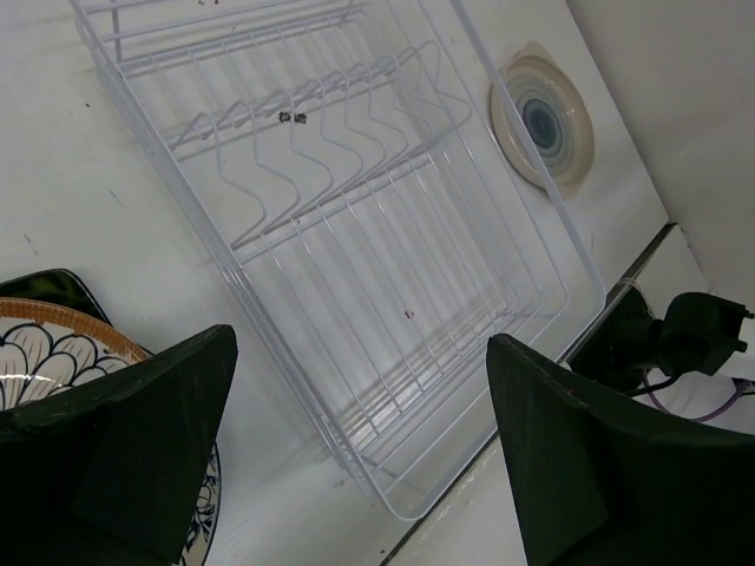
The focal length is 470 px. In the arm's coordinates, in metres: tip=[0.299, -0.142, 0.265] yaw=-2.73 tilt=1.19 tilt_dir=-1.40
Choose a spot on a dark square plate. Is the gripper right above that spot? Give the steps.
Dark square plate: pixel (53, 284)
Spot straight below the gripper: (207, 374)
Error right in the picture: about -0.106 m
Error up in the picture: about 0.050 m
Picture right, in the arm's axes = (cos(yaw), sin(yaw)) = (cos(-2.73), sin(-2.73)) = (-0.916, -0.400)
Picture up, in the arm's axes = (-sin(yaw), cos(yaw)) = (0.400, -0.916)
Move = error right * picture right + error up * picture up = -0.106 * (-0.916, -0.400) + 0.050 * (0.400, -0.916) = (0.117, -0.003) m
Goal = tip + move = (0.299, -0.142) + (0.117, -0.003) = (0.416, -0.145) m
Distance to move = sqrt(0.117^2 + (-0.003)^2) = 0.117 m
Lined up (within 0.02 m)? 0.117 >= 0.02, so no
